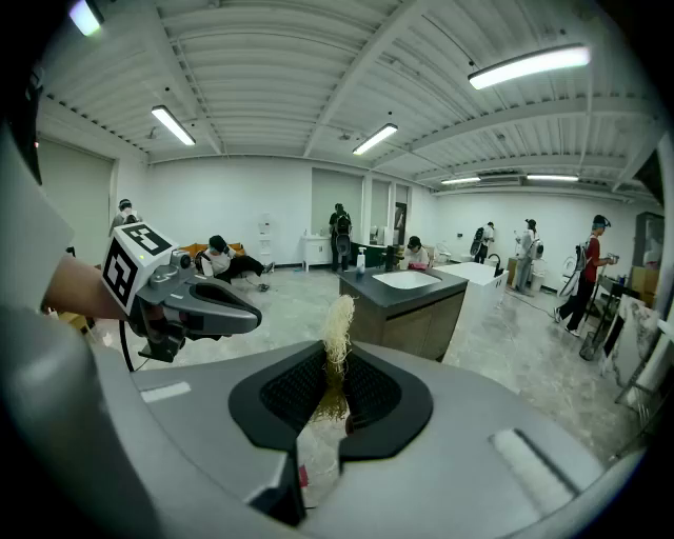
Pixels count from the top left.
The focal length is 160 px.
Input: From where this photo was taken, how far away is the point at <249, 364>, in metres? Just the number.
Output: 0.06
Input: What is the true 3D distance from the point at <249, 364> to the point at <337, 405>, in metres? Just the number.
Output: 0.07
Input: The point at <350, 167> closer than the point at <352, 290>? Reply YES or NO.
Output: NO
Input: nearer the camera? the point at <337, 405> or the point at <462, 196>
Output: point at <337, 405>
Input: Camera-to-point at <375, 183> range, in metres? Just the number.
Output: 4.52
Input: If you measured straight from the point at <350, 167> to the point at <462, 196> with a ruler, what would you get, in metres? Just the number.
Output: 3.75
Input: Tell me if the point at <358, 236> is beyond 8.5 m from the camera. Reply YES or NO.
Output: NO
